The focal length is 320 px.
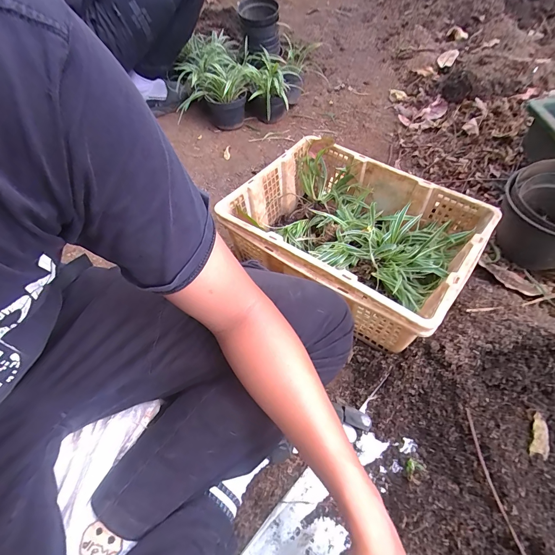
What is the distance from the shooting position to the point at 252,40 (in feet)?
3.57

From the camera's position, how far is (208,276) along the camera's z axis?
0.32 m

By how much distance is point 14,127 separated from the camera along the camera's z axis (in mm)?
174

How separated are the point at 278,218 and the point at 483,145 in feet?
2.15

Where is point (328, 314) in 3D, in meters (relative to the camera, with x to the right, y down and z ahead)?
(0.073, 0.052, 0.451)

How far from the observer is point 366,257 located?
68.8 centimetres

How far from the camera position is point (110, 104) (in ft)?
0.65

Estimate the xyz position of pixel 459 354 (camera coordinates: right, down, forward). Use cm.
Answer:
(32.3, 13.6, 56.4)

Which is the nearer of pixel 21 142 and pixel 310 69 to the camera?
pixel 21 142

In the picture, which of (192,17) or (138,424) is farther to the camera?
(192,17)

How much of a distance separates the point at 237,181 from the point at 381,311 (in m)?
0.66

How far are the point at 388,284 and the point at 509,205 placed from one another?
0.32 meters

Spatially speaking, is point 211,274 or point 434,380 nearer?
point 211,274

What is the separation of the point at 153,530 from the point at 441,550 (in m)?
0.40

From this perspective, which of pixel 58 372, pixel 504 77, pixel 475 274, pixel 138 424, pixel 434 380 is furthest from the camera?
pixel 504 77

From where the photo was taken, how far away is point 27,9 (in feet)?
0.53

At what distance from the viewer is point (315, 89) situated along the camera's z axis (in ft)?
4.19

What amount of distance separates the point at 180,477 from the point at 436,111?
4.183 feet

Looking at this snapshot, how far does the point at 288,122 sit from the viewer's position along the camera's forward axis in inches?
45.75

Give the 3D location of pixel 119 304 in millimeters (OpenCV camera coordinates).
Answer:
(-217, 36, 436)

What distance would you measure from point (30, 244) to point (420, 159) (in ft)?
3.40

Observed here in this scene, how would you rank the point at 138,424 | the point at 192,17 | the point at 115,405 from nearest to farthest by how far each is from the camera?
the point at 115,405
the point at 138,424
the point at 192,17

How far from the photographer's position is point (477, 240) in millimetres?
582
